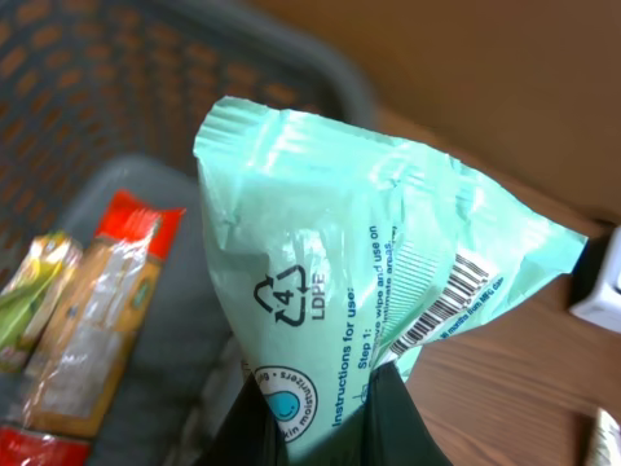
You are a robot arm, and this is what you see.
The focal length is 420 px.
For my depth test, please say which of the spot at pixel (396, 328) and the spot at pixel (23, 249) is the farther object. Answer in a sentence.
Given the spot at pixel (396, 328) and the spot at pixel (23, 249), the farther one from the lens is the spot at pixel (23, 249).
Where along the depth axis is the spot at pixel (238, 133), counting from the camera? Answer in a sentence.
The camera sees the spot at pixel (238, 133) at a depth of 80 millimetres.
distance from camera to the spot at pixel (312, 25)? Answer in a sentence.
Relative to the camera, the spot at pixel (312, 25) sits at a depth of 614 millimetres.
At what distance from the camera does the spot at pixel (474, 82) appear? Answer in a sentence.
In camera coordinates, the spot at pixel (474, 82) has a depth of 560 millimetres.
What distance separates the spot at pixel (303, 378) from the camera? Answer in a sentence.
The depth of the spot at pixel (303, 378) is 70 millimetres.
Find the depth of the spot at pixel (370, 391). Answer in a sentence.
The spot at pixel (370, 391) lies at roughly 75 millimetres from the camera.
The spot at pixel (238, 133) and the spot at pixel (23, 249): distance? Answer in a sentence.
A string stretched from the spot at pixel (238, 133) to the spot at pixel (23, 249) would measure 452 millimetres.
